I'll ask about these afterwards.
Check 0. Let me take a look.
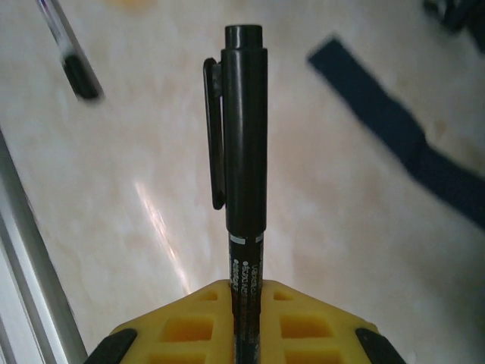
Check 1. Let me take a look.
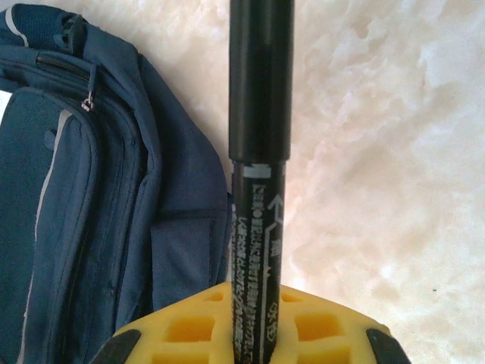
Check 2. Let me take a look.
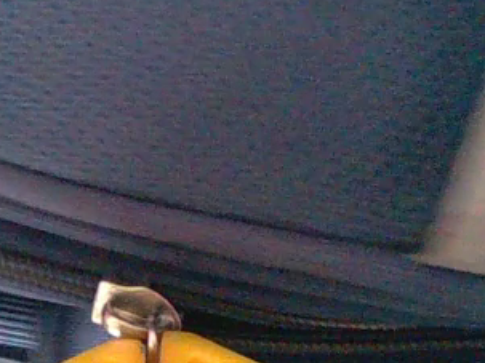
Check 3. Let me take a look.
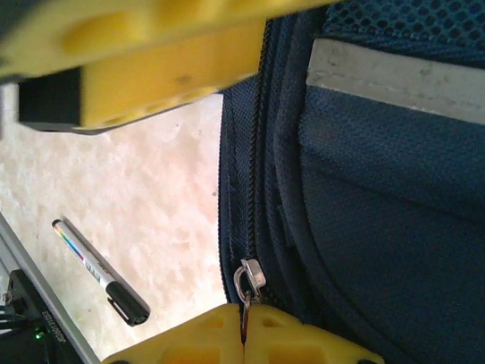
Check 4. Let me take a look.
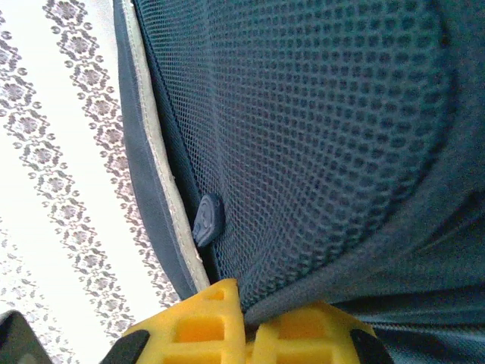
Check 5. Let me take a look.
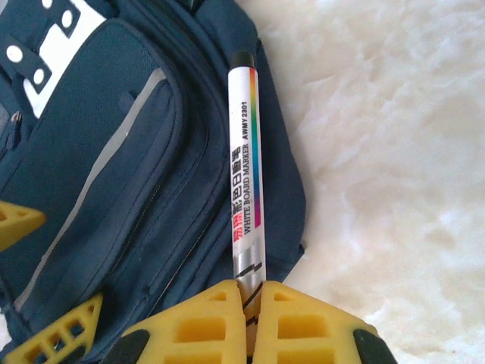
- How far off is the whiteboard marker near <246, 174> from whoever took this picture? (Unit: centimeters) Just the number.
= 9.6
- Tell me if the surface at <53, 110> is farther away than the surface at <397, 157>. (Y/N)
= Y
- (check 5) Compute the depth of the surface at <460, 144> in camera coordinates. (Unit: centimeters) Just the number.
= 17.1
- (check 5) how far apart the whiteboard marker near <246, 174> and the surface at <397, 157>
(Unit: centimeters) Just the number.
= 13.2
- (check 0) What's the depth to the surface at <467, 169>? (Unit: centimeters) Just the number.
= 17.9
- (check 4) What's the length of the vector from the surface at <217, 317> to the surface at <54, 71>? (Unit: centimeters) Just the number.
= 63.6
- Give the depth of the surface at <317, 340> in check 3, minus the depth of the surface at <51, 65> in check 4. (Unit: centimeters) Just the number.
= -47.2
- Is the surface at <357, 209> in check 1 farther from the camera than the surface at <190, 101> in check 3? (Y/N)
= Y
